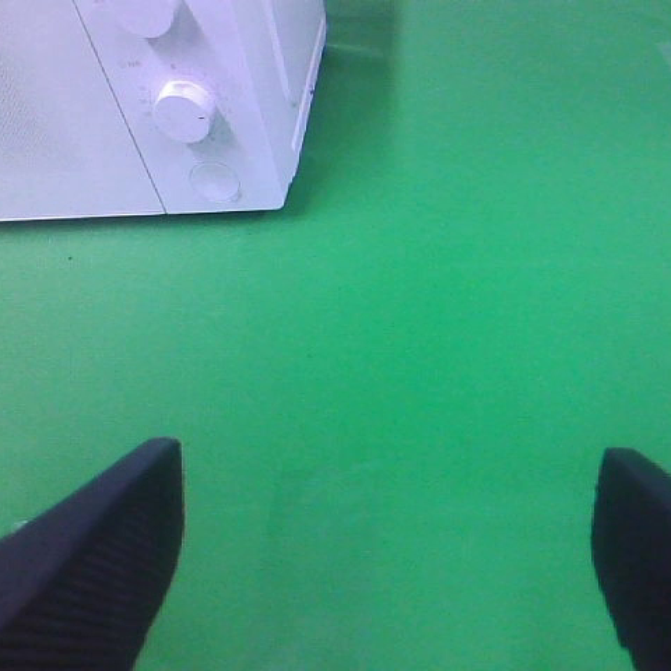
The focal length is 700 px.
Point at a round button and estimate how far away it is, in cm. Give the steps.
Pixel: (185, 108)
Endpoints: (171, 137), (198, 84)
Apparent span = √((198 - 171)² + (137 - 84)²) = 59 px
Real span ≈ 3.8 cm
Distance = focal length × real span / apparent span = 700 × 3.8 / 59 = 45.1 cm
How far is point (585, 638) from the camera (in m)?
0.335
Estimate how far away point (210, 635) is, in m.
0.351
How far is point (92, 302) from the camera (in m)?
0.500
